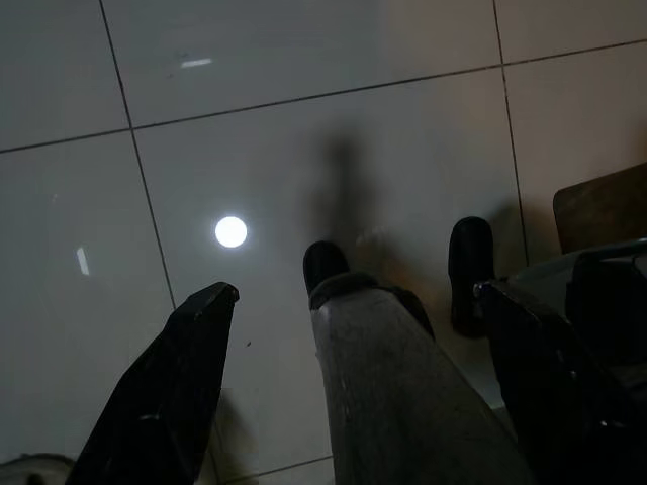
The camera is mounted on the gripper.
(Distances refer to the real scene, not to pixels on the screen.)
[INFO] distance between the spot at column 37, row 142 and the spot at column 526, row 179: 798 mm
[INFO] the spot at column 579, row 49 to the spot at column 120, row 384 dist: 861 mm
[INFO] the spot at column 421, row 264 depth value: 695 mm
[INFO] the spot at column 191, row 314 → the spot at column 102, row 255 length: 653 mm
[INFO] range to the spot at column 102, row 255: 652 mm
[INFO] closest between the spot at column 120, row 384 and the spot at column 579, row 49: the spot at column 120, row 384
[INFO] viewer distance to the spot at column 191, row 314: 87 mm
